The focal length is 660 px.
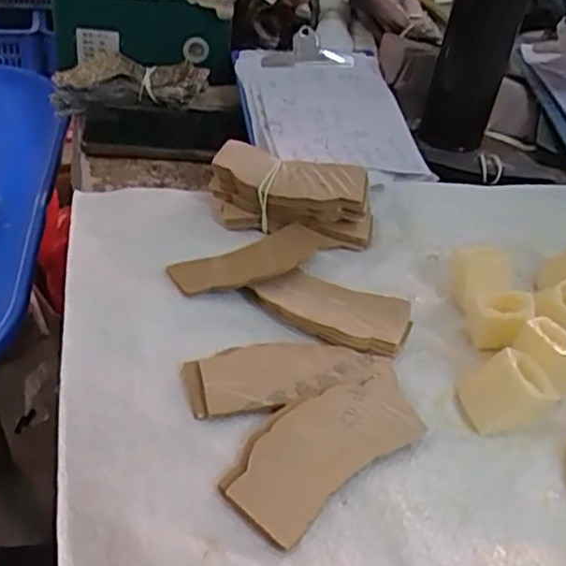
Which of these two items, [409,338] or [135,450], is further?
[409,338]

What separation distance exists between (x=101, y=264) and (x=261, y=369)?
13.8 cm

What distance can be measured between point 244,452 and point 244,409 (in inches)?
1.11

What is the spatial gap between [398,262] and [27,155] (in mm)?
589

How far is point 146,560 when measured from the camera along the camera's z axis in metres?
0.287

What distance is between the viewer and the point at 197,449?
337mm

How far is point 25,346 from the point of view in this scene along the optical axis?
1266mm

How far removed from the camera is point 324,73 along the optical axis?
63.4 centimetres

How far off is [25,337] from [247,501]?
3.538ft

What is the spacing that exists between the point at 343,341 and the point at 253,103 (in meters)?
0.278

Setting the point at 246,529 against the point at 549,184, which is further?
the point at 549,184

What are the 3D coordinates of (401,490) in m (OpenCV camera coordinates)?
(0.060, 0.105, 0.334)

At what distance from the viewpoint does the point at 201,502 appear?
314mm

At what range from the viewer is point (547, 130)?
70.4 cm

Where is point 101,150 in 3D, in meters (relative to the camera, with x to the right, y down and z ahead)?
(-0.152, -0.111, 0.550)

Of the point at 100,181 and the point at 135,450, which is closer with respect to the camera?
the point at 135,450

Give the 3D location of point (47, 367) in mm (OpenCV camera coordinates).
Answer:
(-446, 159, 1246)

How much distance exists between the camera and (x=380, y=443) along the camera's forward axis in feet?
1.141

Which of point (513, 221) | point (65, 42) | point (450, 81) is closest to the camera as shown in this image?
point (513, 221)

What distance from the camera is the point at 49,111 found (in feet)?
2.799

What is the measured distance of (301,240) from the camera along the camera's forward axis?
18.91 inches

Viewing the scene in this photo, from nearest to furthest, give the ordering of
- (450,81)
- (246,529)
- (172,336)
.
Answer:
1. (246,529)
2. (172,336)
3. (450,81)

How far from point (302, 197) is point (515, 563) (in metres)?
0.271
